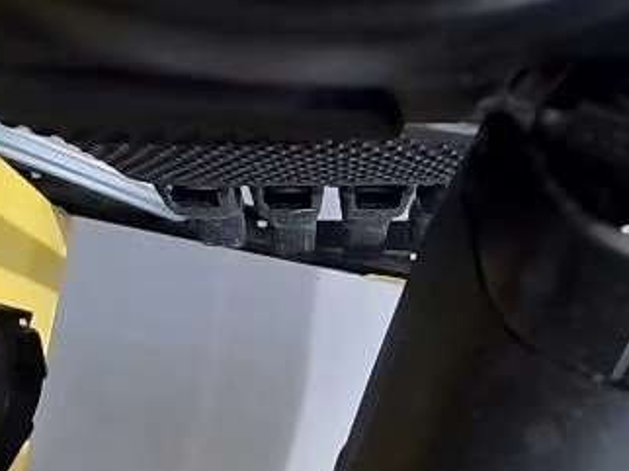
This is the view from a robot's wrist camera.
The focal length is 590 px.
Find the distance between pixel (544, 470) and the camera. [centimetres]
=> 5.9 centimetres
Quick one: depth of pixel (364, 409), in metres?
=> 0.075 metres
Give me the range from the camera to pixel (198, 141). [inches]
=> 2.9 inches
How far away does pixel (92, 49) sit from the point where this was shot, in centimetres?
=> 5.9 centimetres
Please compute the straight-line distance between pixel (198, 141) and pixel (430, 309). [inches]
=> 1.3 inches
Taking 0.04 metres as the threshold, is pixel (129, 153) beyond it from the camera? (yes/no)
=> yes
